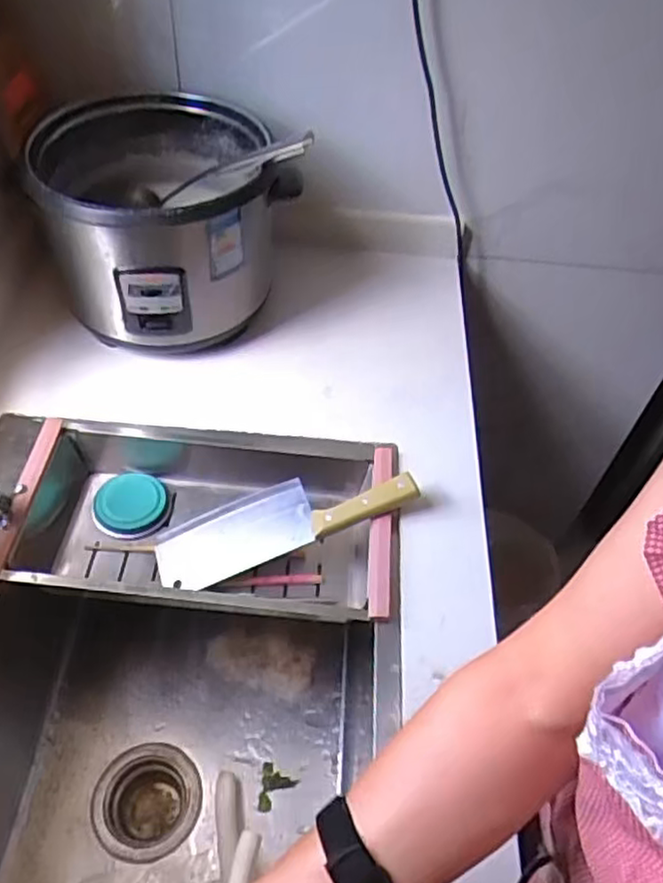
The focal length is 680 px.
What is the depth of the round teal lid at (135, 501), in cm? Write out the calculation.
Opposite edges: (91, 505), (170, 505)
Physical span ≈ 8.8 cm
Apparent span = 170 - 91 = 79 px
Depth = focal length × physical span / apparent span = 680 × 8.8 / 79 = 75.7 cm
